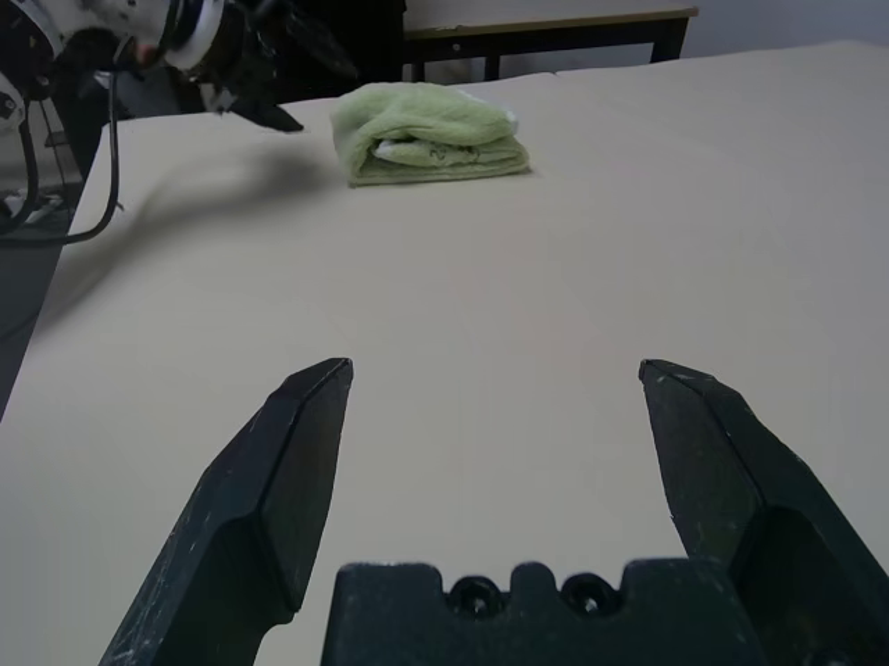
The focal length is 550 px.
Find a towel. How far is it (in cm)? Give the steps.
Position in the image: (399, 132)
Opposite edges: (333, 136), (515, 126)
Span in the image = √((515 − 333)² + (136 − 126)²) = 182 px
Real span ≈ 16.4 cm
Depth = focal length × real span ÷ span in the image = 550 × 16.4 ÷ 182 = 49.6 cm
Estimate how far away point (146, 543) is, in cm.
20.9
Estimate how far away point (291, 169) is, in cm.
50.4
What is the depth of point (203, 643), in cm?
7.1
